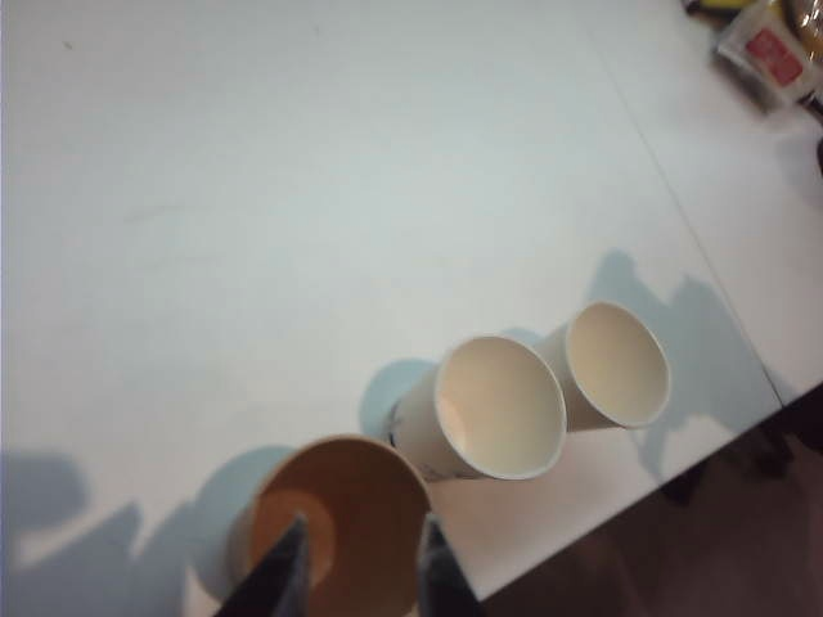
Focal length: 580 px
Along where the gripper points, the separation between its tips and the brown cup located at column 341, row 521 is 14.3 cm.
The lateral offset of the brown cup located at column 341, row 521 from the gripper fingertips is 3.3 cm to the left.
